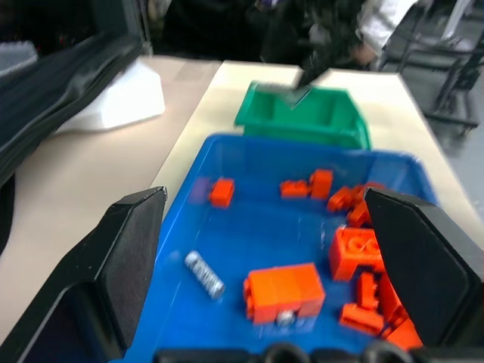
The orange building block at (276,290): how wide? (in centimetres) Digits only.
3.2
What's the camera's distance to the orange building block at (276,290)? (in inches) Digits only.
8.8
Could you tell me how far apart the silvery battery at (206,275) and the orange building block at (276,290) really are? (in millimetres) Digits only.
63
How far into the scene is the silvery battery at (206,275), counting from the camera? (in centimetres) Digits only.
25.3
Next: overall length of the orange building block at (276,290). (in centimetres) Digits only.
6.0
